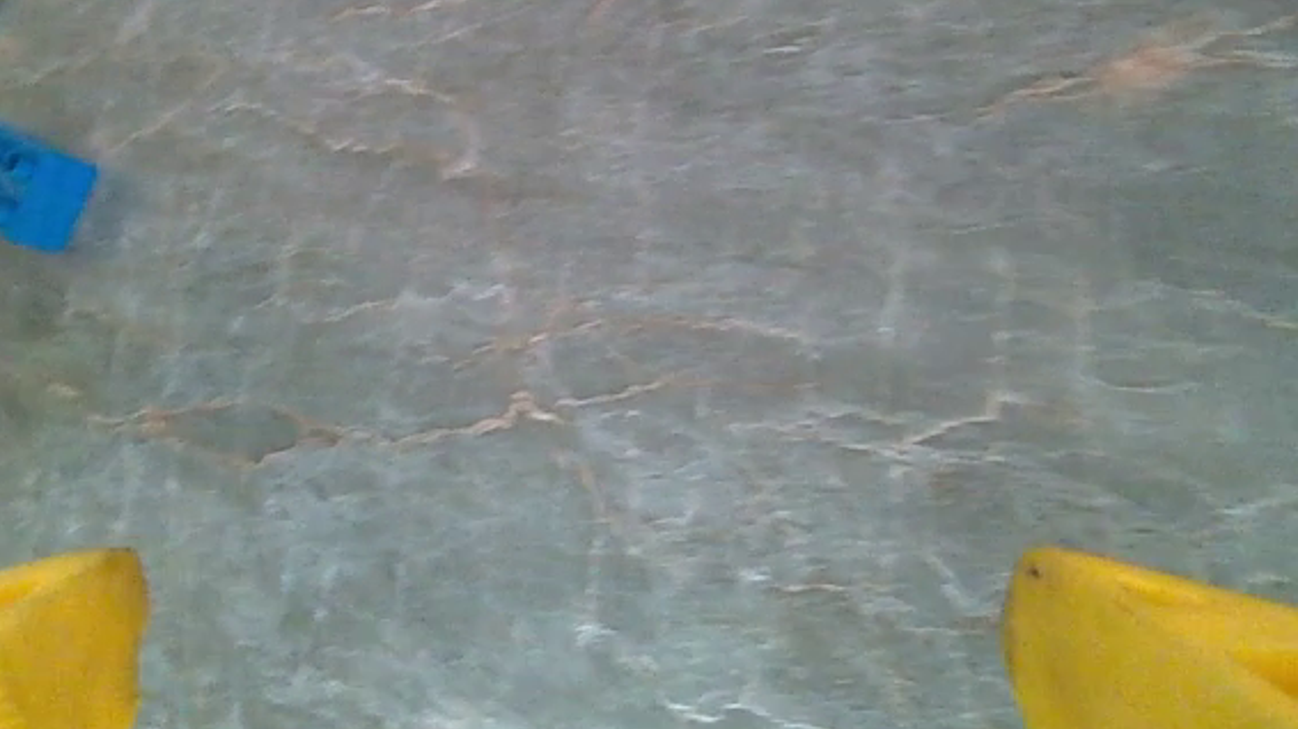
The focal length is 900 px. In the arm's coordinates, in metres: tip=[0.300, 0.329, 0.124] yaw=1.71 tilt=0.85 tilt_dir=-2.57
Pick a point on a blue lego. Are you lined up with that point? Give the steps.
Blue lego: pixel (26, 189)
Spot straight below the gripper: (795, 559)
Offset right in the image ≈ -0.234 m
Offset up in the image ≈ 0.112 m
Image right, in the arm's axes = (cos(yaw), sin(yaw)) = (cos(1.71), sin(1.71)) = (-0.139, 0.990)
Image up, in the arm's axes = (-sin(yaw), cos(yaw)) = (-0.990, -0.139)
Move = offset right · image right + offset up · image up = -0.234 · (-0.139, 0.990) + 0.112 · (-0.990, -0.139) = (-0.078, -0.247) m
New position = tip + move = (0.300, 0.329) + (-0.078, -0.247) = (0.222, 0.082) m
Distance to move = √((-0.078)² + (-0.247)²) = 0.259 m
Lined up (within 0.02 m)? 0.259 ≥ 0.02, so no
